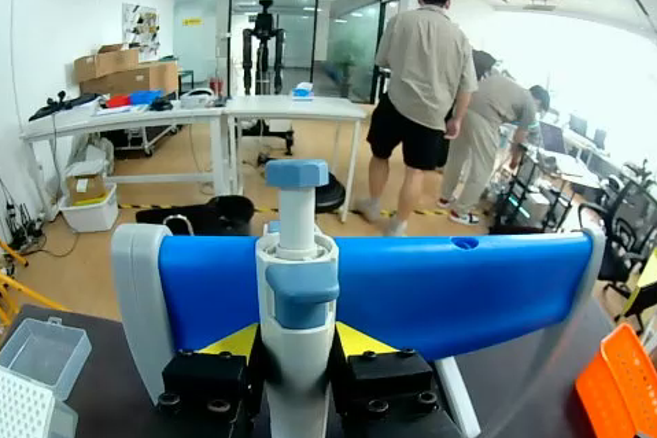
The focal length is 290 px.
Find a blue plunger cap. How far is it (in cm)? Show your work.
Position in the image: (298, 173)
Endpoints: (266, 174), (327, 174)
Size in the image = 327 - 266 = 61 px
Actual size ≈ 1.9 cm
Depth = focal length * actual size / size in the image = 290 * 1.9 / 61 = 9.0 cm
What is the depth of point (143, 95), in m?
1.53
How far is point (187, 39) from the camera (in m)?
4.52
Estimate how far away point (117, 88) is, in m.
2.29
